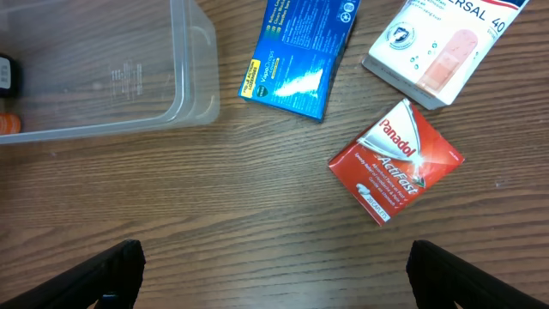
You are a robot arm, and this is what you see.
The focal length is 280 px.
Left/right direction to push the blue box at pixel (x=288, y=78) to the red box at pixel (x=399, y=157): right.
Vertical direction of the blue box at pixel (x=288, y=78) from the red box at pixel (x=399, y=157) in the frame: up
